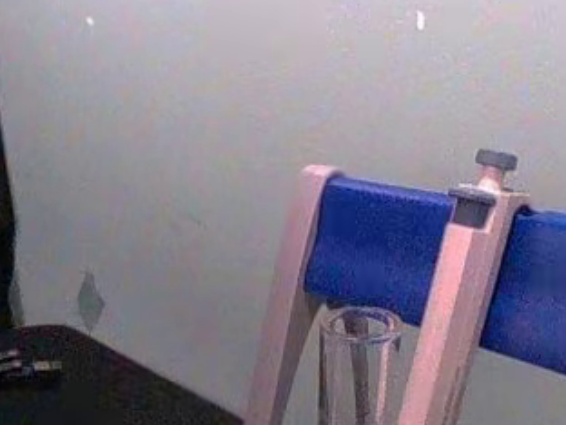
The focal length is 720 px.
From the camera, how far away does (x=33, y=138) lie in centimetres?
92.8

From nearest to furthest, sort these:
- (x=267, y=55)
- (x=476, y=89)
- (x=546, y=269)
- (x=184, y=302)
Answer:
(x=546, y=269)
(x=476, y=89)
(x=267, y=55)
(x=184, y=302)

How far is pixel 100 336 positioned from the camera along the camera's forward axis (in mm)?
882

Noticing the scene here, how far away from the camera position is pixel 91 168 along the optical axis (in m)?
0.84

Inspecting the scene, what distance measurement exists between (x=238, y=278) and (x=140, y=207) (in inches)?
6.53

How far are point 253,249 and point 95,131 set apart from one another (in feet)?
0.91

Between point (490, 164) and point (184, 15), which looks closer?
point (490, 164)

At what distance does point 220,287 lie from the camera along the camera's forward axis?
27.37 inches

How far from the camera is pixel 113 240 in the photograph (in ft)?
2.72

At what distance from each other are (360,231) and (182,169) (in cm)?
35.1

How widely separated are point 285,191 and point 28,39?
464 mm

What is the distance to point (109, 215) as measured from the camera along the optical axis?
0.82 metres

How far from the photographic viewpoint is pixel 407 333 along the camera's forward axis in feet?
1.74

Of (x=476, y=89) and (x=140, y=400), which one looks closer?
(x=476, y=89)

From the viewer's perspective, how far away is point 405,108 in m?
0.51

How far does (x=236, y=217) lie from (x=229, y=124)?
0.274 ft

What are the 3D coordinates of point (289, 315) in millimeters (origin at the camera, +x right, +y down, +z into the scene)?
(4, 59, 409)

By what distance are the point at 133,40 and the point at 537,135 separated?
17.72 inches

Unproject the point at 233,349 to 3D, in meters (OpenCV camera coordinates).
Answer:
(-0.048, 0.134, 0.692)

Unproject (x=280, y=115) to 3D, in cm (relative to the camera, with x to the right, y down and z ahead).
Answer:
(-0.2, -8.0, 60.1)

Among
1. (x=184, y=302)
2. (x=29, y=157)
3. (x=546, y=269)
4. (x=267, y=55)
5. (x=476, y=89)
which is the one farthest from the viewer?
(x=29, y=157)

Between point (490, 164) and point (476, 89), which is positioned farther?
point (476, 89)

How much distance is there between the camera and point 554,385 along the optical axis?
1.455 ft
